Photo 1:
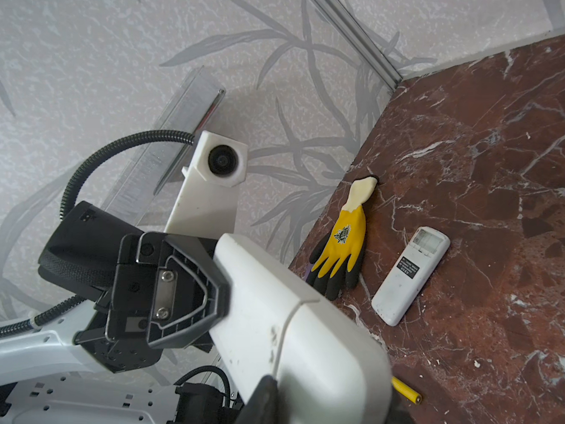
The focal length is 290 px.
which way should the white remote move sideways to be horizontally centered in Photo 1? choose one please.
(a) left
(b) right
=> a
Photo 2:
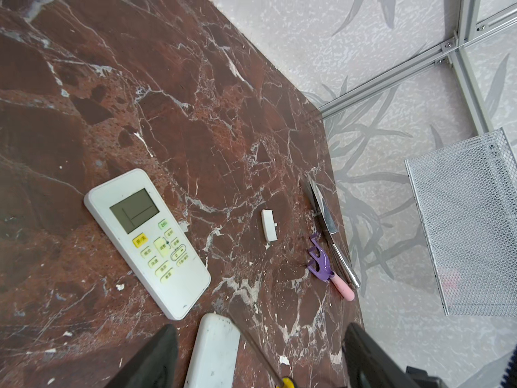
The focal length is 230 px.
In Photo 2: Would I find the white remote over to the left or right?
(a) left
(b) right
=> a
